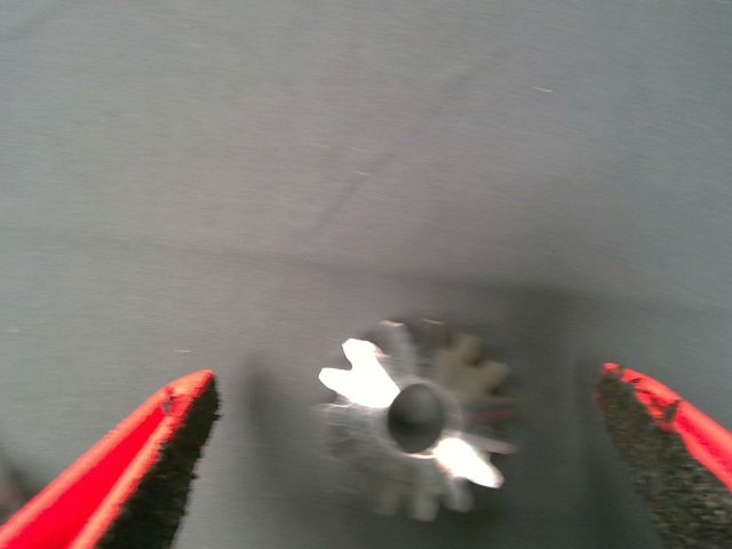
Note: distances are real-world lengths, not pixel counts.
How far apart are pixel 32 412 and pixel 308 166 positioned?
100mm

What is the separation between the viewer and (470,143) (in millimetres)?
120

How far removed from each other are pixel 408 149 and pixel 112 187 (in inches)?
3.27

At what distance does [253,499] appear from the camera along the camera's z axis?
11.6cm

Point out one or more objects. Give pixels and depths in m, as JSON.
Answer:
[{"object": "smaller gear", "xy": [459, 456], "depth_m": 0.092}]

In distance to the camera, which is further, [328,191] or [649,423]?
[328,191]

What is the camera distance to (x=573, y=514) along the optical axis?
113 millimetres

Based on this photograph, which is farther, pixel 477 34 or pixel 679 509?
pixel 477 34

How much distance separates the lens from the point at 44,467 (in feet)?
0.384

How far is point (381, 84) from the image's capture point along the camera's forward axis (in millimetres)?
121

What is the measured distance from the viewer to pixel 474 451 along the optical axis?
0.093 m

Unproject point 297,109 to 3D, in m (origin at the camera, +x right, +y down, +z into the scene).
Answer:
(-0.021, -0.044, 0.121)

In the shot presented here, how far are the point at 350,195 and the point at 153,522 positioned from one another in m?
0.084

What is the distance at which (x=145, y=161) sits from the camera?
0.122 m

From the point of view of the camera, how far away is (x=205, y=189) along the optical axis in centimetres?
12.1

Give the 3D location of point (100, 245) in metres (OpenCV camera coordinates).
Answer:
(-0.076, -0.006, 0.121)

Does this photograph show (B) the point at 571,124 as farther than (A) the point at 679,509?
Yes
